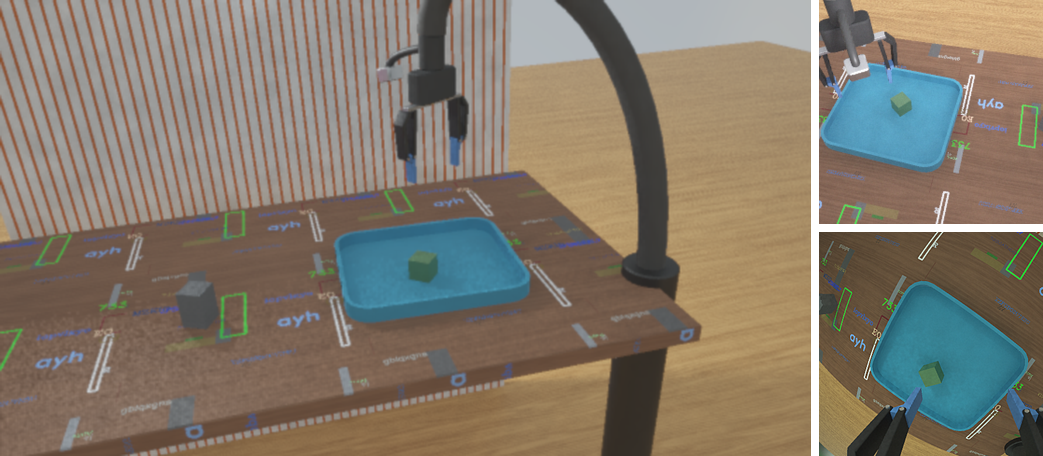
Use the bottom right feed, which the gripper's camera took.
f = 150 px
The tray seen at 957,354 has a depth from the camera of 30 cm.
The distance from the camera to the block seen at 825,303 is 32 cm.
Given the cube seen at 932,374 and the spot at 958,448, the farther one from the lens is the spot at 958,448.
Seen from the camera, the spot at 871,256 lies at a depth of 31 cm.
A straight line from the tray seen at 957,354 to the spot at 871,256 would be 33 cm long.
